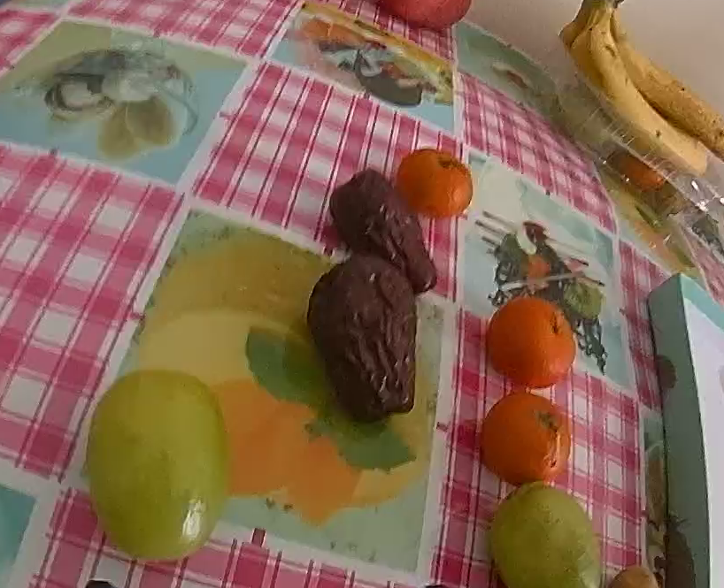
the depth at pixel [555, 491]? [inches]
It's 6.8 inches away.
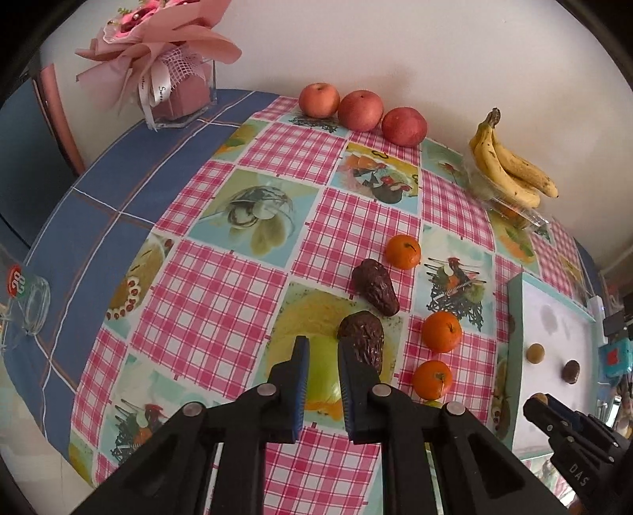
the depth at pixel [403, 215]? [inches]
It's 11.0 inches away.
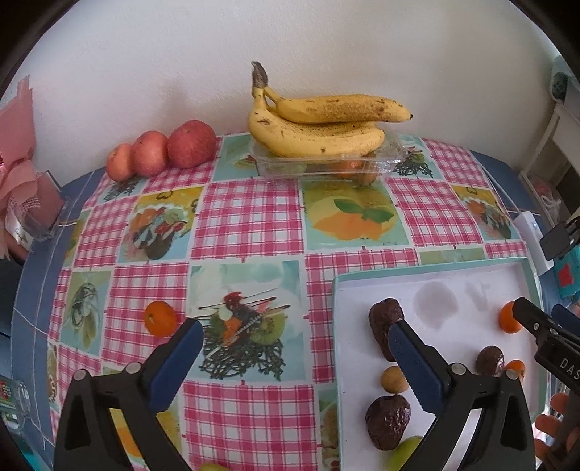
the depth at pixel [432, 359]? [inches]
It's 2.7 inches away.
